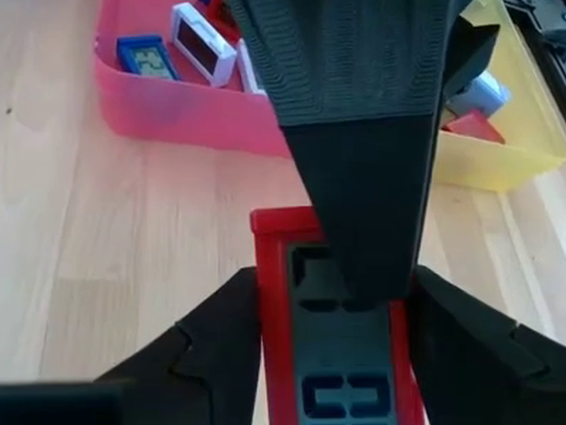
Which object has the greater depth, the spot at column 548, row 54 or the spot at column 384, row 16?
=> the spot at column 548, row 54
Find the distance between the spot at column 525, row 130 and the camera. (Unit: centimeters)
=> roughly 43.6 centimeters
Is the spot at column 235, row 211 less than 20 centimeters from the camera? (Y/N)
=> N
